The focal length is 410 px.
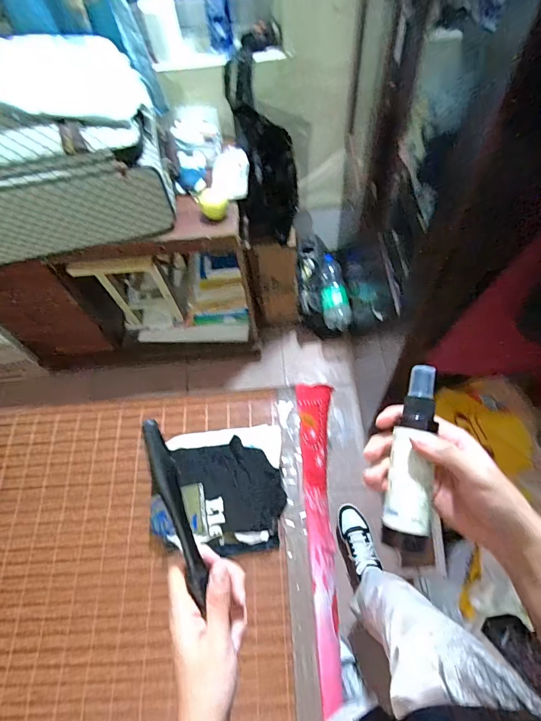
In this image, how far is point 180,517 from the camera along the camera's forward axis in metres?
0.357

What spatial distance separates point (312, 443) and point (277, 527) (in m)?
0.238

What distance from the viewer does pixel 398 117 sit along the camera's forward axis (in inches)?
30.76

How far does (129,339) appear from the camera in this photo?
1564 millimetres

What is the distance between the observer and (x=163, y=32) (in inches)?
39.68

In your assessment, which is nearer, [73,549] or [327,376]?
[73,549]

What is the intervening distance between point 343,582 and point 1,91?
4.881 ft

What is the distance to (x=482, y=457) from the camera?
1.126ft

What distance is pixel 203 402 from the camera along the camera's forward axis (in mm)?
1151

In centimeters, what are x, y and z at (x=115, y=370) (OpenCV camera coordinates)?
(-62.2, 4.1, 163.2)

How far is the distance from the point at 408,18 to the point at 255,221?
0.696m

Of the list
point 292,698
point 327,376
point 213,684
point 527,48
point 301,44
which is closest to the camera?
point 213,684

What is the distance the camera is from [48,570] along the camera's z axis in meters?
0.974

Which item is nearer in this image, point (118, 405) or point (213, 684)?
point (213, 684)

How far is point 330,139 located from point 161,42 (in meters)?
0.524

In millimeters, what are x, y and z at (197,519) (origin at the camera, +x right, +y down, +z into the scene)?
(-166, 360, 926)

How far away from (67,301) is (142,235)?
353 millimetres

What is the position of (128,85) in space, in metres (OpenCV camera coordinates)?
(-0.323, -0.628, 0.927)

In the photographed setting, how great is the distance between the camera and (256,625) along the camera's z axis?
2.943 ft

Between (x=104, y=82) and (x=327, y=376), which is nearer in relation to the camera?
(x=104, y=82)

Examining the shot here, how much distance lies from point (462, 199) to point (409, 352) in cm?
34.3

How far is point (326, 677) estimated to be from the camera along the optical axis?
0.854m

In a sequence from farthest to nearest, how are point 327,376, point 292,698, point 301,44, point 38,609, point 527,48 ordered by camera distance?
point 327,376 → point 301,44 → point 38,609 → point 292,698 → point 527,48
